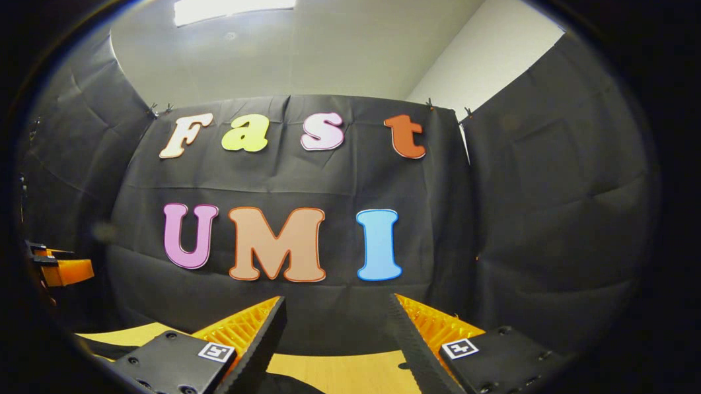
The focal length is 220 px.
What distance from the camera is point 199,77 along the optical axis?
1636 millimetres

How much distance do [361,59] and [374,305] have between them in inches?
88.34

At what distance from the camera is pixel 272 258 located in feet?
2.34

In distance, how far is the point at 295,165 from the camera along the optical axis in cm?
88.3

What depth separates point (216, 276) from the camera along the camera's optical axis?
65.6 centimetres

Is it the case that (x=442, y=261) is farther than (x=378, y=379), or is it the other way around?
(x=442, y=261)

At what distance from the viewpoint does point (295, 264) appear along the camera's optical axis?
2.351ft

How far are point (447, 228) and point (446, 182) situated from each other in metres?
0.24

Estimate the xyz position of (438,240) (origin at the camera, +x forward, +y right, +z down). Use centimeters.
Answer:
(83.8, 36.9, 19.4)

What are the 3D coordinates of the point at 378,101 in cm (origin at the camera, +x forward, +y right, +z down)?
(110.7, 16.8, -60.8)

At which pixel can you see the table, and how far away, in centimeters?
(355, 373), 44.3 centimeters

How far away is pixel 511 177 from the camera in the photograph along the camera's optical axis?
0.80 m

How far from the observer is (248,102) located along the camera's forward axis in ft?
3.09

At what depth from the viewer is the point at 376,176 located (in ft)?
2.98

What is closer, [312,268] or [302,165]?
[312,268]

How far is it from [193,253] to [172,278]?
0.18 metres

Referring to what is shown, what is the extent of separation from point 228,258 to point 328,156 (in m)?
0.62

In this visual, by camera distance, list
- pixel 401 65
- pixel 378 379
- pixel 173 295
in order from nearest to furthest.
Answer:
pixel 378 379
pixel 173 295
pixel 401 65
